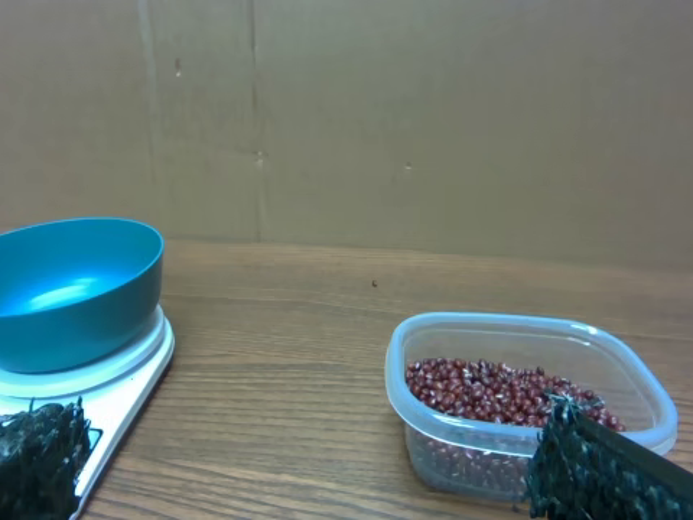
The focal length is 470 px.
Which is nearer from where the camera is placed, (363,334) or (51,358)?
(51,358)

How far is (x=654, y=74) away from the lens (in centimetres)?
52.3

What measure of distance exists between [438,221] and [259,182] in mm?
238

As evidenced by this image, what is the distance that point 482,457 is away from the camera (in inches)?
10.19

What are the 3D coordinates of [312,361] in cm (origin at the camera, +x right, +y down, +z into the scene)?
(-3.0, 8.9, 40.9)

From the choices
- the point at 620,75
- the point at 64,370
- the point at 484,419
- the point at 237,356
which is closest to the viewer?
the point at 484,419

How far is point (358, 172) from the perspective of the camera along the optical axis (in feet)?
1.95

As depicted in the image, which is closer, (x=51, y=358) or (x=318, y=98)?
(x=51, y=358)

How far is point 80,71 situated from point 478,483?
631mm

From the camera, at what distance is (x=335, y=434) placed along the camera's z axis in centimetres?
33.5

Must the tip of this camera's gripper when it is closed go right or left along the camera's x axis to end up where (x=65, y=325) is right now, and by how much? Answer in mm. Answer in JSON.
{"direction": "left", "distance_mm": 178}

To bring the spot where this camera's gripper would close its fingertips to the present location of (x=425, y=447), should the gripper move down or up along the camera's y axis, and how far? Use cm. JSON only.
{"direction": "down", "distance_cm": 7.4}

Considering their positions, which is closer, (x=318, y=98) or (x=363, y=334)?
(x=363, y=334)

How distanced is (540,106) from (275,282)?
14.32 inches

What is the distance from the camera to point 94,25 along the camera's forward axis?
0.55 meters

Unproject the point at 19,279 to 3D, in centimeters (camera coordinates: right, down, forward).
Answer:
(-28.7, 1.7, 39.1)

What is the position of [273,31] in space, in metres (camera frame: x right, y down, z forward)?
(-0.085, -0.267, 0.538)

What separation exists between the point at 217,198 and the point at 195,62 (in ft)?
0.56

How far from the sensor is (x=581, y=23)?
50.9cm

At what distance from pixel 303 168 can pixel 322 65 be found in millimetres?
125

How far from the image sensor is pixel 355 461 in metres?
0.32

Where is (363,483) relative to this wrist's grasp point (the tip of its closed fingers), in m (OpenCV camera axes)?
(0.016, 0.108, 0.205)

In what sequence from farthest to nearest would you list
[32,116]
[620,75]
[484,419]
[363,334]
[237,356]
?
[32,116] > [620,75] > [363,334] > [237,356] > [484,419]

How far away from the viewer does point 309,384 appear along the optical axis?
0.38m

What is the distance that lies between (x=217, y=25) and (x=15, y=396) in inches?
17.47

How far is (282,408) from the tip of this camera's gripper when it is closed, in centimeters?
27.6

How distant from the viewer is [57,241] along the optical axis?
0.41 metres
